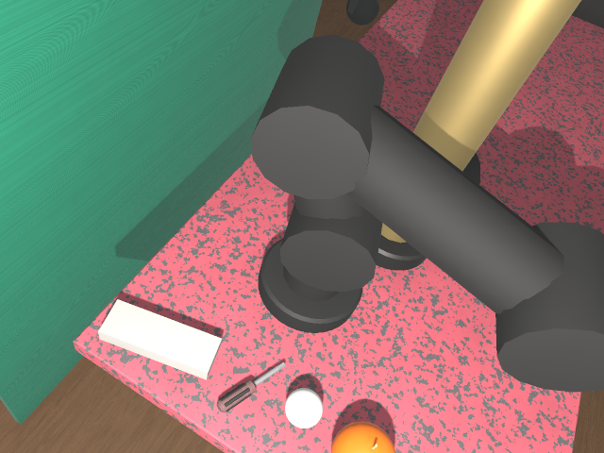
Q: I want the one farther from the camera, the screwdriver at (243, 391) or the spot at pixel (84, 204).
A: spot at pixel (84, 204)
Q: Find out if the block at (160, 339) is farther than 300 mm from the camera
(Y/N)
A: Y.
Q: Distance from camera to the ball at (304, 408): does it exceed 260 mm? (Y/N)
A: Y.
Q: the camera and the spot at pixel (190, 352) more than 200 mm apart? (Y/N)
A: Y.
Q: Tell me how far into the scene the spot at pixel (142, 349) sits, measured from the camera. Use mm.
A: 570
